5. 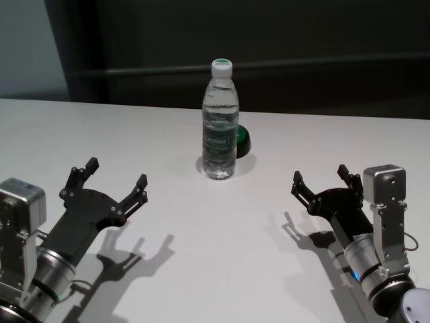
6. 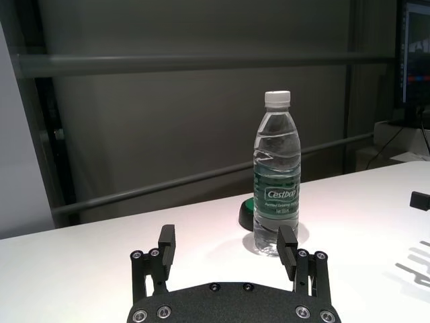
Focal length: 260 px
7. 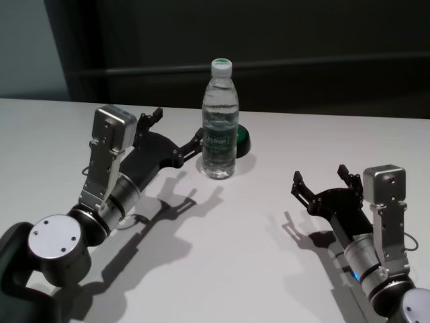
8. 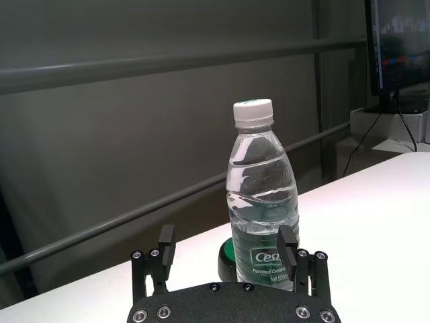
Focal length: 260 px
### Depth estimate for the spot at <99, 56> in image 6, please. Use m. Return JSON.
{"estimate_m": 0.603}

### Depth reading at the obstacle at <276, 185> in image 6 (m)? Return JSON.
{"estimate_m": 0.341}

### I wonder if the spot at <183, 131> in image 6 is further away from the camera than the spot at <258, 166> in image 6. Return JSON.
{"estimate": true}

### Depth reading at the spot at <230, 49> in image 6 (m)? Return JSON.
{"estimate_m": 0.973}

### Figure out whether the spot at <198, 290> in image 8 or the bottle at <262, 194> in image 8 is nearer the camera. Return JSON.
{"estimate": "spot at <198, 290> in image 8"}

